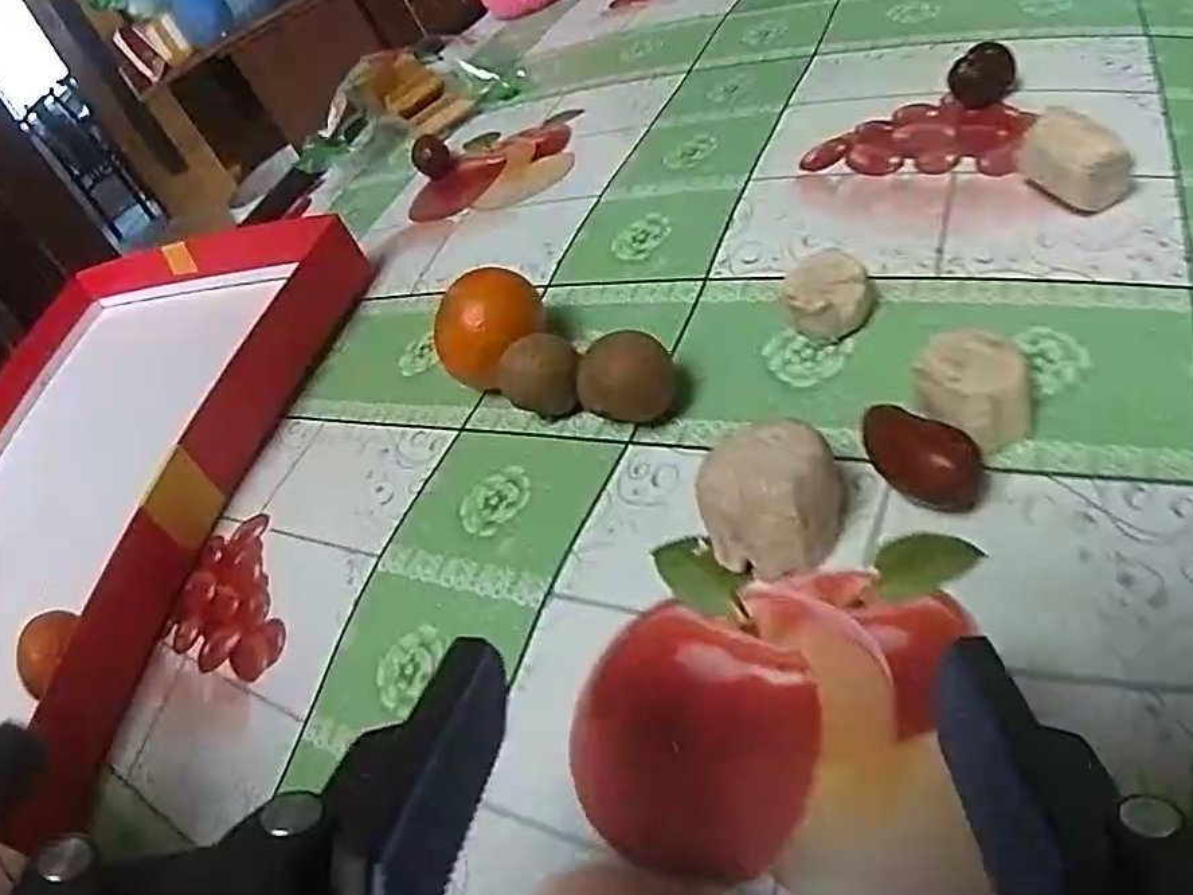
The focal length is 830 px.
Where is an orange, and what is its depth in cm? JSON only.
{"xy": [491, 308], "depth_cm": 21.7}
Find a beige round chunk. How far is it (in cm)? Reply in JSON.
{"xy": [774, 484], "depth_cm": 15.1}
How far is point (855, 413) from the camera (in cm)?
18.7
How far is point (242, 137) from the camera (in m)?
1.825
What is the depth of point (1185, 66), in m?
0.233
